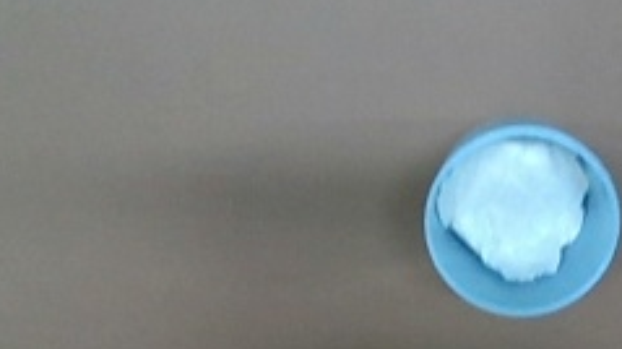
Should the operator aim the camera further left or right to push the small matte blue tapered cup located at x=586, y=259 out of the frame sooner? Left.
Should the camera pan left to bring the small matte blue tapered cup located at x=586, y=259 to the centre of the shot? No.
